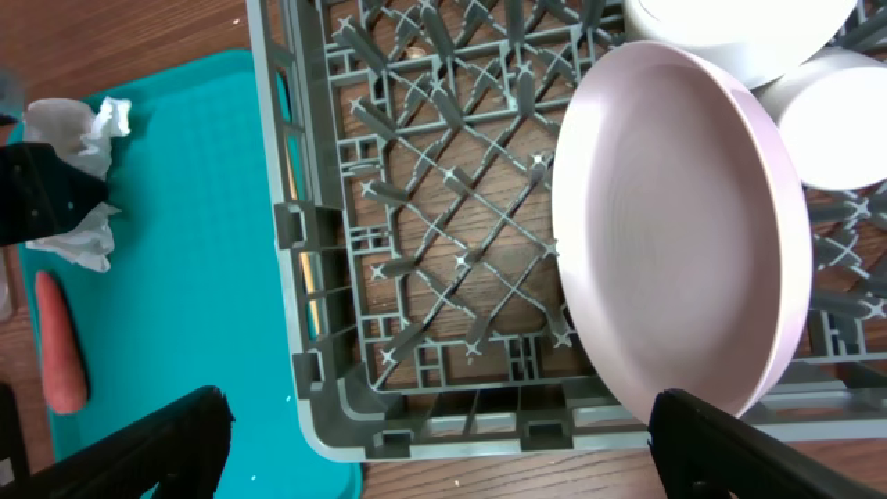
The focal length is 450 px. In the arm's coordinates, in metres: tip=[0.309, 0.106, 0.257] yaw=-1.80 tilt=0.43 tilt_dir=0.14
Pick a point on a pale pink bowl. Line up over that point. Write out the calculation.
Pale pink bowl: at (682, 226)
Going straight down, the gripper lands at: (497, 284)
Error right in the picture ≈ 0.095 m
Error up in the picture ≈ 0.043 m
Picture right, in the arm's axes = (cos(yaw), sin(yaw)) = (cos(-1.80), sin(-1.80)) = (-0.227, -0.974)
Picture up, in the arm's axes = (-sin(yaw), cos(yaw)) = (0.974, -0.227)
Move = error right × picture right + error up × picture up = 0.095 × (-0.227, -0.974) + 0.043 × (0.974, -0.227) = (0.020, -0.102) m
New position = tip + move = (0.309, 0.106) + (0.020, -0.102) = (0.329, 0.004) m
Distance to move = √(0.020² + (-0.102)²) = 0.104 m
Lined up before the move (within 0.02 m)? 0.104 ≥ 0.02, so no
